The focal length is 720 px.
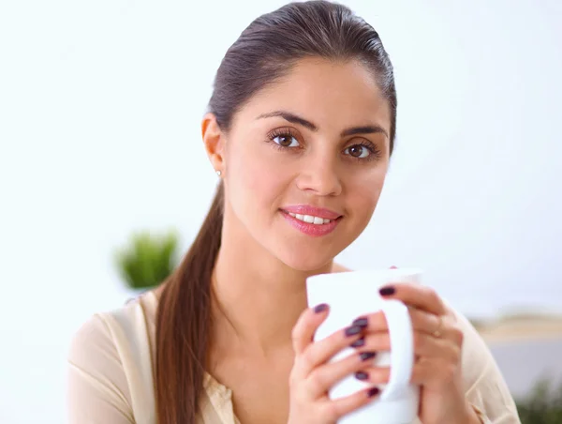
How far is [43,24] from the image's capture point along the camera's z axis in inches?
114

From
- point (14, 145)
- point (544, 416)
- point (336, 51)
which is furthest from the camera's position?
point (14, 145)

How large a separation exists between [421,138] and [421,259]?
53 centimetres

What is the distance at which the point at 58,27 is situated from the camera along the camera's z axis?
2916 millimetres

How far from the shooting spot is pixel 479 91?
127 inches

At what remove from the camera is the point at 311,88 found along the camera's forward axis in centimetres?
112

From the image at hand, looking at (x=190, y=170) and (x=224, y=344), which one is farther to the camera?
(x=190, y=170)

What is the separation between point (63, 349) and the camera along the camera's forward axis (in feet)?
9.87

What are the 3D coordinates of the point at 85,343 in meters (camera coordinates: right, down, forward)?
(-0.33, 0.22, 1.23)

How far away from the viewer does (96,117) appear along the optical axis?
300cm

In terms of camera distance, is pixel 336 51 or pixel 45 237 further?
pixel 45 237

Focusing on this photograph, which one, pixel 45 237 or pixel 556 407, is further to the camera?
pixel 45 237

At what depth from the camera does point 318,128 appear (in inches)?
43.1

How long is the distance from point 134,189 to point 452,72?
4.85 feet

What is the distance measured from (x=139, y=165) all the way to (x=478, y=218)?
1.52 meters

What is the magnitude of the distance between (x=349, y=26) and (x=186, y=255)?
1.75ft

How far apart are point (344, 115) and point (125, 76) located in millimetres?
2085

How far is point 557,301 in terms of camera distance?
3.31 m

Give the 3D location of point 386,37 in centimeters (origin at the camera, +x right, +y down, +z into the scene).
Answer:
(44, -73, 305)

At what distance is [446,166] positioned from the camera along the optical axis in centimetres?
321

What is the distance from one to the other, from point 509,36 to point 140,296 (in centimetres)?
245

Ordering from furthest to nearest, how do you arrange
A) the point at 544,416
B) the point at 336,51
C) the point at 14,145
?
the point at 14,145 > the point at 544,416 > the point at 336,51

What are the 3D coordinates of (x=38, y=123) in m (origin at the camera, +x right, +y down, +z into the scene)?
(-0.98, -0.36, 2.91)
